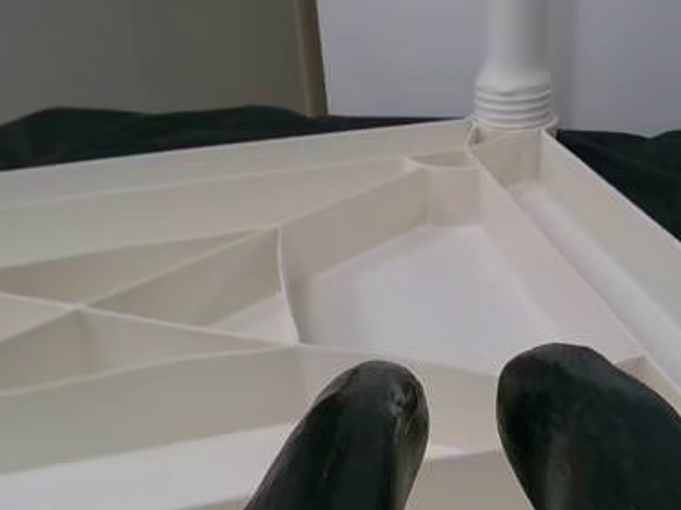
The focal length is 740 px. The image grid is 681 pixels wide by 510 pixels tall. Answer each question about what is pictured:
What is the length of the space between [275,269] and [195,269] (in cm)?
3.7

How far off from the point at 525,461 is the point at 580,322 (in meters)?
0.172

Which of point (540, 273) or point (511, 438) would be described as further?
point (540, 273)

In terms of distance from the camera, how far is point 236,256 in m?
0.299

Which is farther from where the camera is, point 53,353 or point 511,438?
point 53,353

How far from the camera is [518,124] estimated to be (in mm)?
416

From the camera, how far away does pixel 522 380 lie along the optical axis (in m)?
0.090

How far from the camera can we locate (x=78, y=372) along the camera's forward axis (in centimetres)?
24.8

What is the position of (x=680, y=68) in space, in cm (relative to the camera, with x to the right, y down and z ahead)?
(21.9, -12.1, 46.7)

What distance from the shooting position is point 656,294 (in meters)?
0.275

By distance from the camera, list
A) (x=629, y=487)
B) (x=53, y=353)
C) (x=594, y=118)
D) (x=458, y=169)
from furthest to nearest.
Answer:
(x=594, y=118) > (x=458, y=169) > (x=53, y=353) > (x=629, y=487)

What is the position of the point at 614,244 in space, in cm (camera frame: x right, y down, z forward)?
(11.9, -0.5, 31.2)

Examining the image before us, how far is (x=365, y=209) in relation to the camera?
0.339 meters

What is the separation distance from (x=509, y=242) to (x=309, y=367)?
136mm

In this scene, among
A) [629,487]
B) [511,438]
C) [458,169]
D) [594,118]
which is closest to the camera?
[629,487]

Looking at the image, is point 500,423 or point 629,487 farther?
point 500,423

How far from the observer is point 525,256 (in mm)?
298

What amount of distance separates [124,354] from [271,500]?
0.627ft

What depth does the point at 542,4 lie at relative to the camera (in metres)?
0.414

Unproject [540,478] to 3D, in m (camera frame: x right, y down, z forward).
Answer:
(0.023, 0.025, 0.081)

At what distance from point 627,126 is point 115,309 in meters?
0.373

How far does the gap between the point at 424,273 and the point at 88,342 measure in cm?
14.1

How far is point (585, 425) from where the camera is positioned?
0.238 ft
